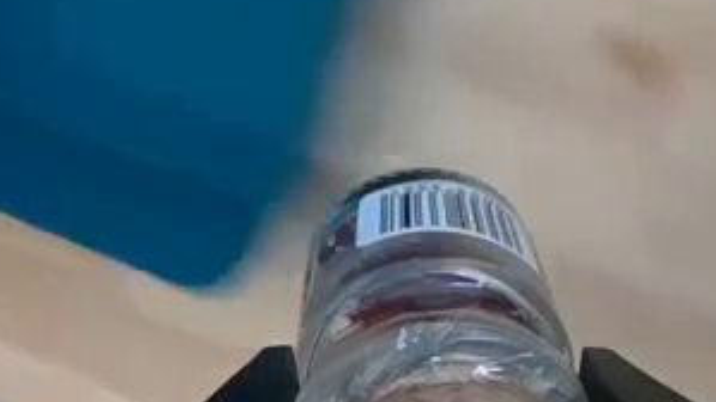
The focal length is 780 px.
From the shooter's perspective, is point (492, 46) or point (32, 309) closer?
point (492, 46)

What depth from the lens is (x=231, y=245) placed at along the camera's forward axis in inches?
10.71

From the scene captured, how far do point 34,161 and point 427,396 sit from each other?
244 millimetres

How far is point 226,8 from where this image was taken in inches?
11.31

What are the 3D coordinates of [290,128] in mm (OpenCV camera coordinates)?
(-25, -27, 294)

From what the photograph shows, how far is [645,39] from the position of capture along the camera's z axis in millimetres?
251

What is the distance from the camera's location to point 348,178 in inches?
11.56

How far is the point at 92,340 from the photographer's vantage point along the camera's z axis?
352 mm

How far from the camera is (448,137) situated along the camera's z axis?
27.8 centimetres

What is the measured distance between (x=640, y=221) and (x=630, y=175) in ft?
0.055

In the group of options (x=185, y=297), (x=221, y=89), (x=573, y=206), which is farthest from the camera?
(x=185, y=297)

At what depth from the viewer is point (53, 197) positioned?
273 mm

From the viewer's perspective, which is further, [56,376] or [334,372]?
[56,376]

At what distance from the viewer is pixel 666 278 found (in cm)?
27.1

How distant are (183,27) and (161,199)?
0.212 feet

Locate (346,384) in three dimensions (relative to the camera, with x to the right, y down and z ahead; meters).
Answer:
(-0.001, 0.021, 0.090)

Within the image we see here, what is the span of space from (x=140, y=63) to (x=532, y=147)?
0.152 meters

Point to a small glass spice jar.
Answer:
[437,326]
